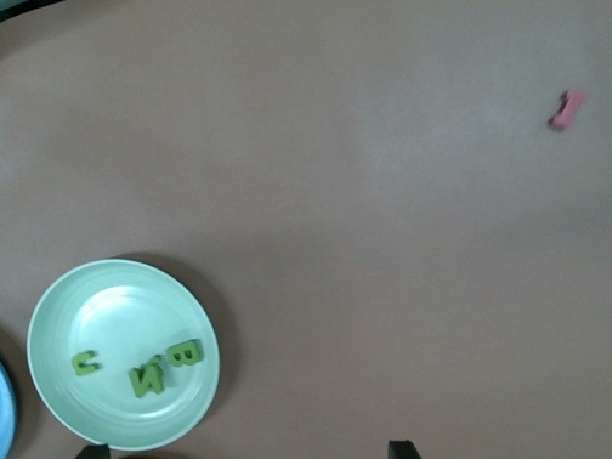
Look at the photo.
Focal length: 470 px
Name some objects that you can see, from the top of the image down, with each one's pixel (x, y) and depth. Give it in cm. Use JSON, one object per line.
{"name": "mint green plate", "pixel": [102, 319], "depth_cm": 48.5}
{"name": "green letter", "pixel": [188, 352], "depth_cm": 48.2}
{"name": "green letter", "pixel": [79, 362], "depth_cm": 48.6}
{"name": "green letter", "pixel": [148, 378], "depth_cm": 47.4}

